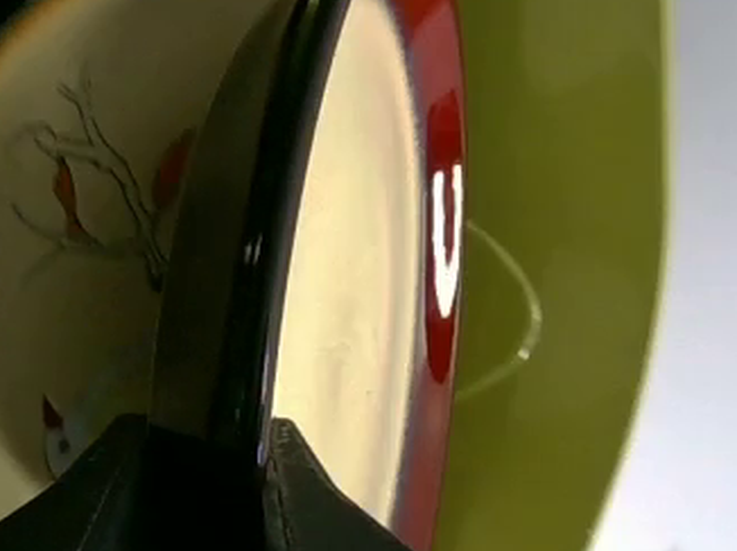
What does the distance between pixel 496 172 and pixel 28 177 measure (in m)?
0.181

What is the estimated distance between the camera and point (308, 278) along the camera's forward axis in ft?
0.632

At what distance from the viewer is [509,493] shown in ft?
1.016

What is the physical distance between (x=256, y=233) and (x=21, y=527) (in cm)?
5.3

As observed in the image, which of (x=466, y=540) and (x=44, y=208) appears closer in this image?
(x=44, y=208)

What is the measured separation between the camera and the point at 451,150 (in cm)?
25.3

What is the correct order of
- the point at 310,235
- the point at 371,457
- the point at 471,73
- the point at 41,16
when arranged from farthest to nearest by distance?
the point at 471,73
the point at 371,457
the point at 310,235
the point at 41,16

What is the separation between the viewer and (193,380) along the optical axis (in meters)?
0.126

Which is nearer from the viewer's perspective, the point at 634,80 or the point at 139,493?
the point at 139,493

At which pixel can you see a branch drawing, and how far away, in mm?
(111,170), 176 mm

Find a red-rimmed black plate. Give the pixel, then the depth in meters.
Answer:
(362, 215), 0.214 meters

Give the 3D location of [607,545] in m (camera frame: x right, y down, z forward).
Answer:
(0.138, 0.158, 0.529)

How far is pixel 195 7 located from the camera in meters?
0.186

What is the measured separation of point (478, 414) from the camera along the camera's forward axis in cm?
32.9

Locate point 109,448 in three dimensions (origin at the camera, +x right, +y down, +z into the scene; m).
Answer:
(-0.037, 0.024, 0.120)

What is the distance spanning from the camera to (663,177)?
28.7cm

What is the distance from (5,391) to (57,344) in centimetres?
1.5

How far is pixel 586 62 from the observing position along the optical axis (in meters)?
0.268

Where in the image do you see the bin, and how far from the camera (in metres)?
(575, 80), 0.273 metres

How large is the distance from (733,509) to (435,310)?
0.267 m
